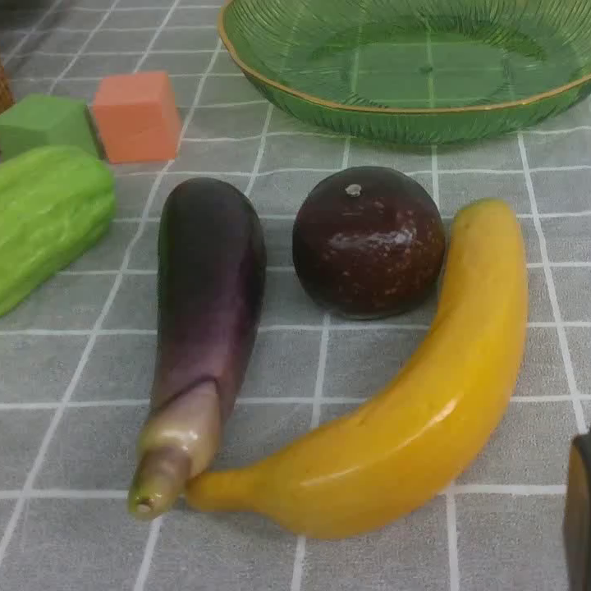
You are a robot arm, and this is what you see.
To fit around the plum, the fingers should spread 6.5 cm.
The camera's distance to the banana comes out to 23.7 cm.
